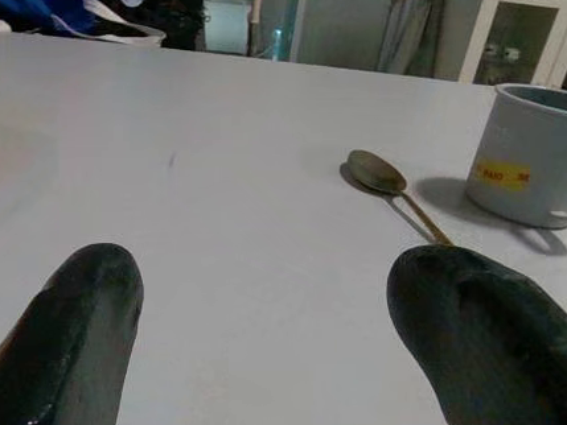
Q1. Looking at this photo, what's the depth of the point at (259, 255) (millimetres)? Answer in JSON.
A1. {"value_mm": 283}

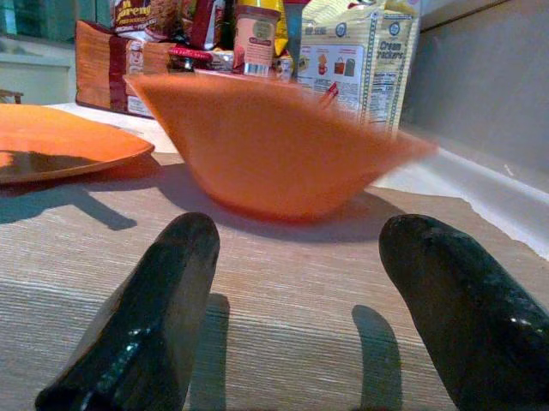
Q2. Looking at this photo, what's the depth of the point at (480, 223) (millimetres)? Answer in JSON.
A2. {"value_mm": 275}

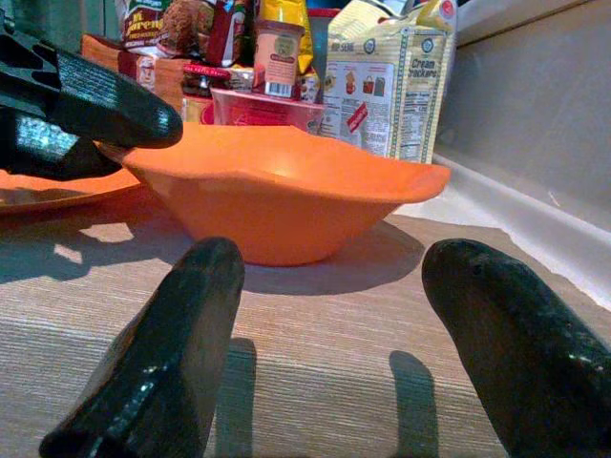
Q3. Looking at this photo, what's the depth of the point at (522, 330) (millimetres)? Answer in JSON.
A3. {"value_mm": 65}

